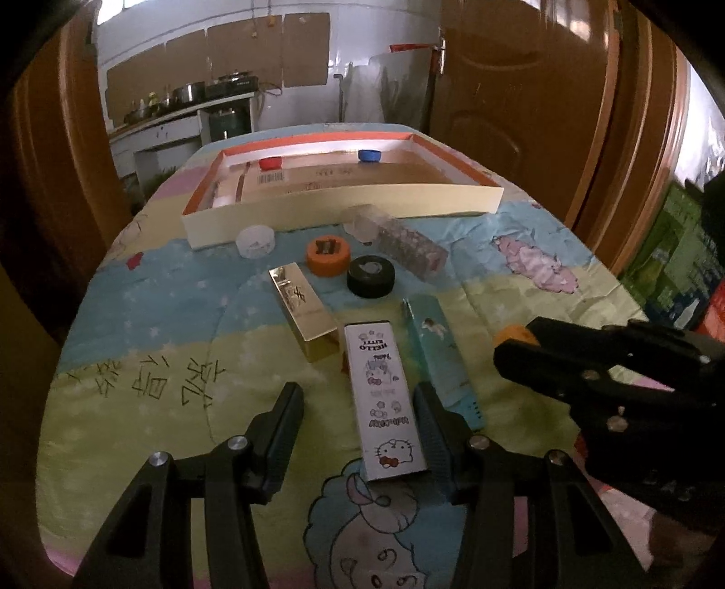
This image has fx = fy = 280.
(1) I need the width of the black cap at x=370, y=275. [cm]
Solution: Best guess: 3 cm.
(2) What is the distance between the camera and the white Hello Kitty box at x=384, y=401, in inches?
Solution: Looks like 4 in.
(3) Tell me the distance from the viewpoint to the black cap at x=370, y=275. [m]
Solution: The black cap at x=370, y=275 sits about 0.16 m away.
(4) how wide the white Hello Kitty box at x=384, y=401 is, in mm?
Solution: 24 mm, roughly.
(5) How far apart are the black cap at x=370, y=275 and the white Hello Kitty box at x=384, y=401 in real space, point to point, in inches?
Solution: About 3 in apart.
